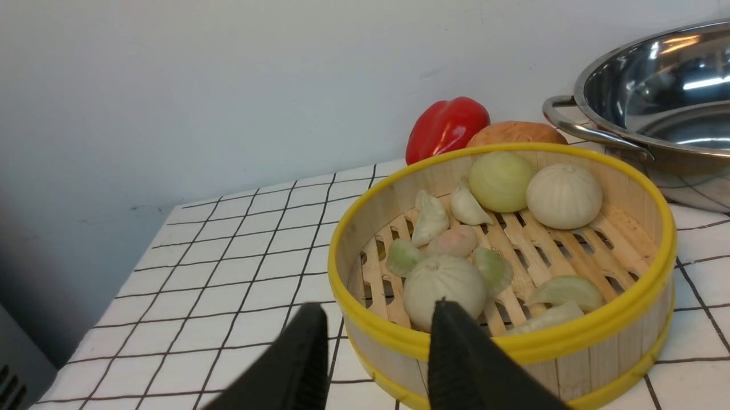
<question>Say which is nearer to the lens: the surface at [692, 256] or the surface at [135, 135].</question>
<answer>the surface at [692, 256]</answer>
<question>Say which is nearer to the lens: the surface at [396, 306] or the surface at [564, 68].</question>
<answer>the surface at [396, 306]</answer>
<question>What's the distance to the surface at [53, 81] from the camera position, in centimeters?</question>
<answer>approx. 56.1 centimeters</answer>
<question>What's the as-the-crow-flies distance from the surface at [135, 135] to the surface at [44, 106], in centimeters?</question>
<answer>approx. 10.1 centimeters</answer>
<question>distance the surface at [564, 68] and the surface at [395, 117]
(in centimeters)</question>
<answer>approx. 18.0 centimeters</answer>
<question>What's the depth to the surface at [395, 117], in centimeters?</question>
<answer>approx. 56.6 centimeters</answer>
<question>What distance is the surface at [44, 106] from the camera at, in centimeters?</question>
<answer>approx. 57.6 centimeters</answer>
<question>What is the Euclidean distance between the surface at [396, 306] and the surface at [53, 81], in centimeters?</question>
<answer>approx. 46.7 centimeters</answer>
